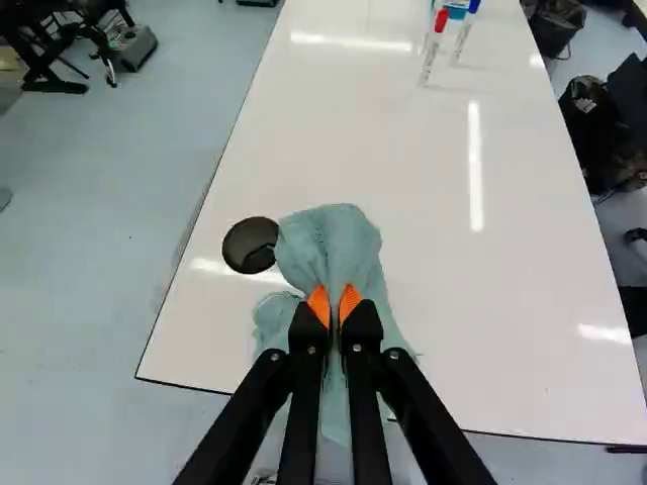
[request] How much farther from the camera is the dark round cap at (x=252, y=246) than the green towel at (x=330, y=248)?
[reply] Taking the green towel at (x=330, y=248) as the reference, the dark round cap at (x=252, y=246) is farther away by 13.3 cm.
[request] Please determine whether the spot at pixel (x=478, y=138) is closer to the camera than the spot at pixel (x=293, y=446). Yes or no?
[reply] no
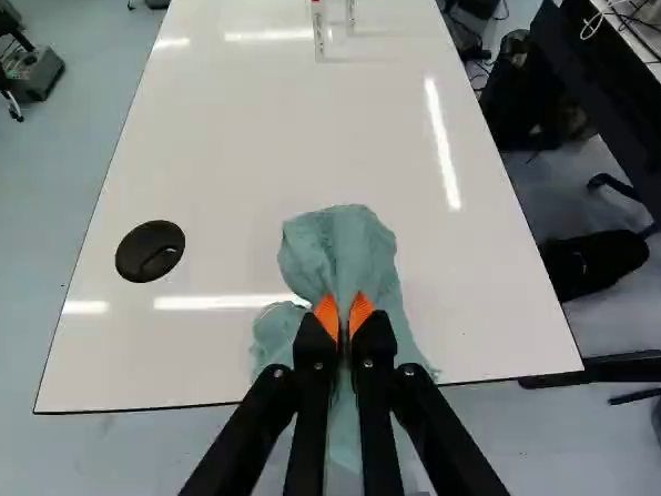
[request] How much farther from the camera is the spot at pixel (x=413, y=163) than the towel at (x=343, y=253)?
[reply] Taking the towel at (x=343, y=253) as the reference, the spot at pixel (x=413, y=163) is farther away by 19.5 cm.
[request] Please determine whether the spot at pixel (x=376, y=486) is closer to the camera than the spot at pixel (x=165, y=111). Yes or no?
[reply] yes
